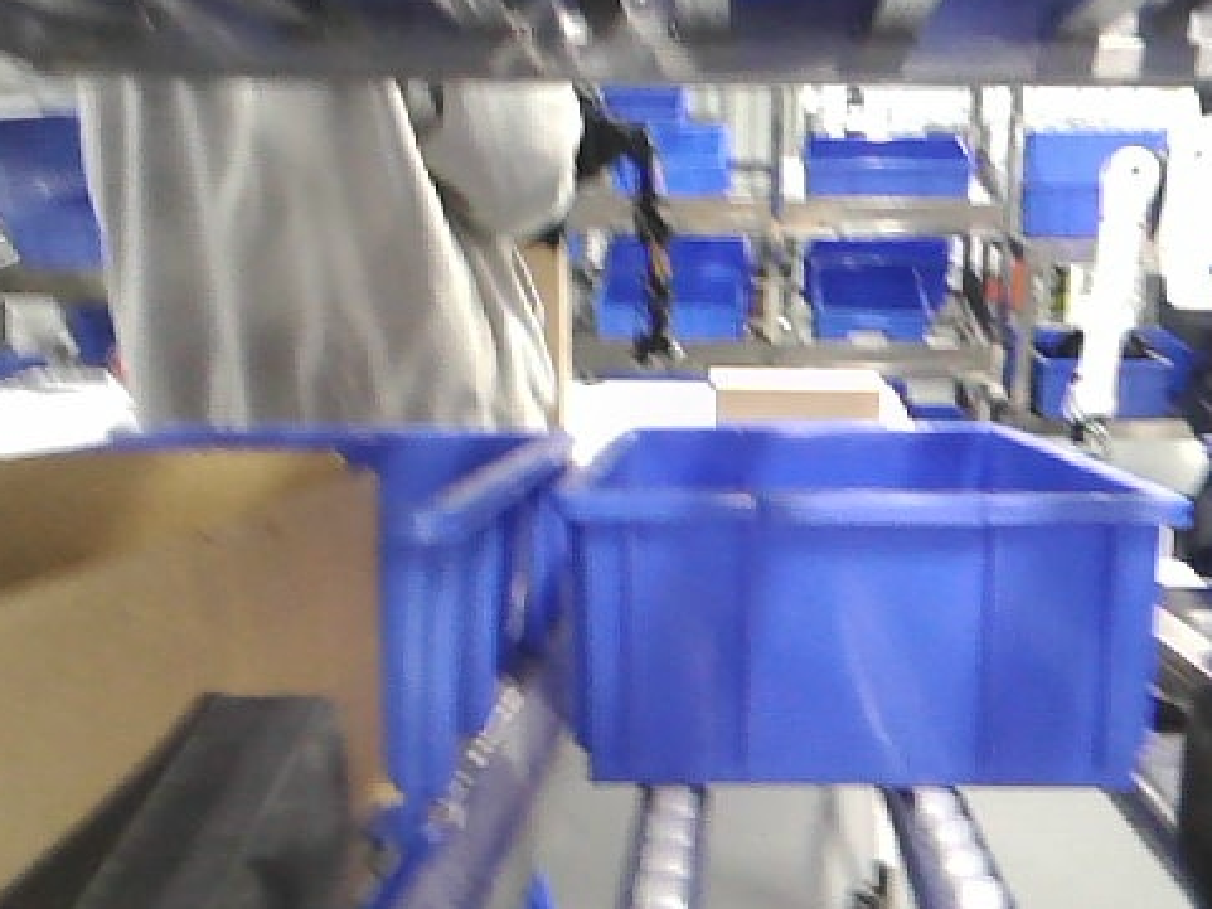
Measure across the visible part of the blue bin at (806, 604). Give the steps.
Actual span: about 32.8 cm
Endpoints: (575, 604), (1152, 604)
Span in pixels = 1152 - 575 = 577 px
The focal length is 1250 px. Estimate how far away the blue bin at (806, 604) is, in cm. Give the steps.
Depth = focal length * actual span / span in pixels = 1250 * 32.8 / 577 = 71.1 cm
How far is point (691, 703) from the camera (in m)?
0.71
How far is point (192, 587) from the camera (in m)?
0.47
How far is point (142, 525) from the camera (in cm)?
71.5
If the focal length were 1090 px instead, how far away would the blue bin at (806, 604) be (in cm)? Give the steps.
Depth = focal length * actual span / span in pixels = 1090 * 32.8 / 577 = 62.0 cm
